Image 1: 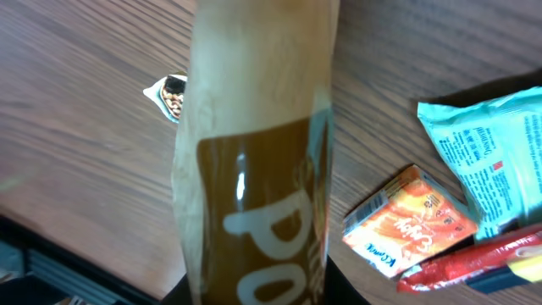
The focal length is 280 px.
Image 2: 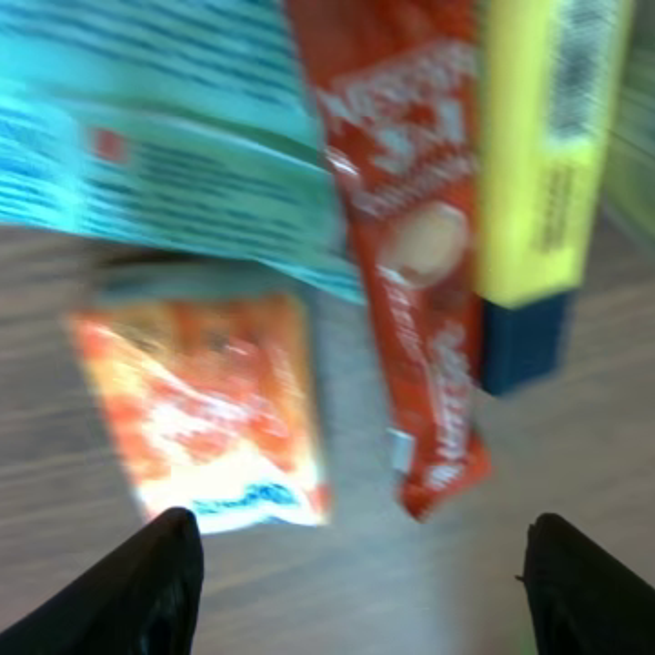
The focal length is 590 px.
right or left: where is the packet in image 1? right
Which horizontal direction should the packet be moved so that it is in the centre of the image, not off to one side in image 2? right
